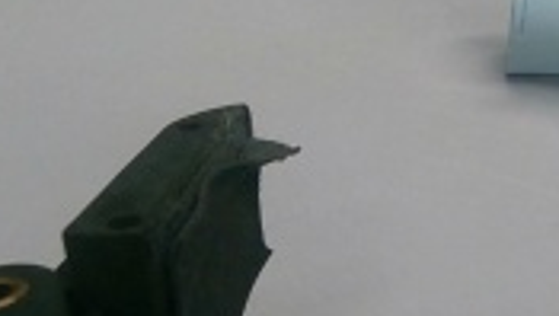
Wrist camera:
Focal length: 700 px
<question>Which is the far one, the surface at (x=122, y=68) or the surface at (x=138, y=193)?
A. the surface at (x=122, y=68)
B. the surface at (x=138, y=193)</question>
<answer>A</answer>
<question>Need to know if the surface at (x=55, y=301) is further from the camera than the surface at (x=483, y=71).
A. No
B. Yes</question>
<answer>A</answer>
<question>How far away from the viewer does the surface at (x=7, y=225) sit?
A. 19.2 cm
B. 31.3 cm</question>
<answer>A</answer>
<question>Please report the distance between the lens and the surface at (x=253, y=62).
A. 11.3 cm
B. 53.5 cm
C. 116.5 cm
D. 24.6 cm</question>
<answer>D</answer>
